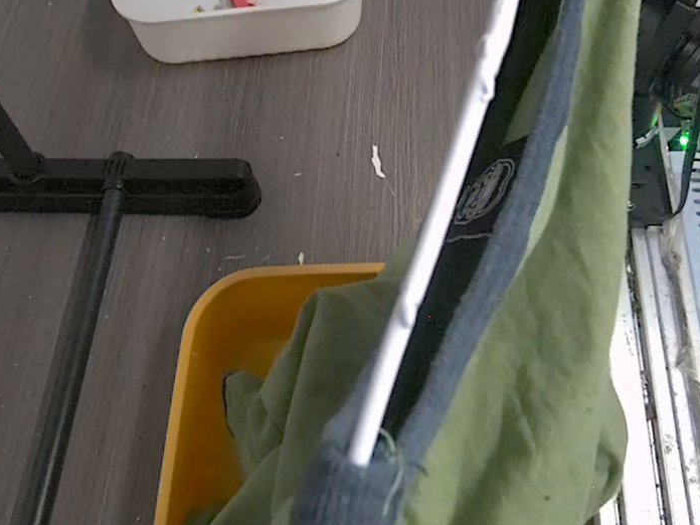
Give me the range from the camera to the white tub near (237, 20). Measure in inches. Somewhere near 24.8 inches.
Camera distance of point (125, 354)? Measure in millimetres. Somewhere near 530 millimetres.
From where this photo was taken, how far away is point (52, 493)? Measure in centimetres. Its depth is about 45.2 centimetres.
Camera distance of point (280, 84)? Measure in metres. Roughly 0.658 metres.
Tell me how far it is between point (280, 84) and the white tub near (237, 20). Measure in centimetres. About 6.7 centimetres.
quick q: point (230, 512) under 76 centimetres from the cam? Yes.
